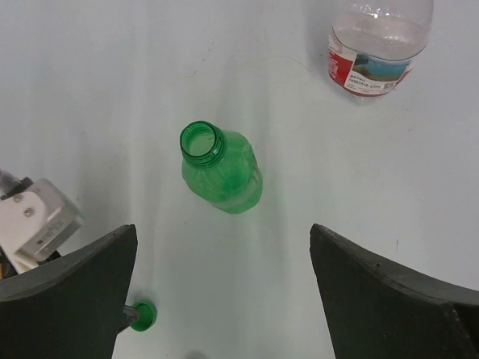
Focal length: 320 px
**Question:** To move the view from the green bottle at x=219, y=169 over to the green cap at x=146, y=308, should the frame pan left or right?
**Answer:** left

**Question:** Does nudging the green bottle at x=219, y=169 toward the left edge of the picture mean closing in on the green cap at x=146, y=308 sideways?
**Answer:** yes

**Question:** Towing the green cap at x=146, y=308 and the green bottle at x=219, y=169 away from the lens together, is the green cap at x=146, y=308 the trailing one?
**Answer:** no

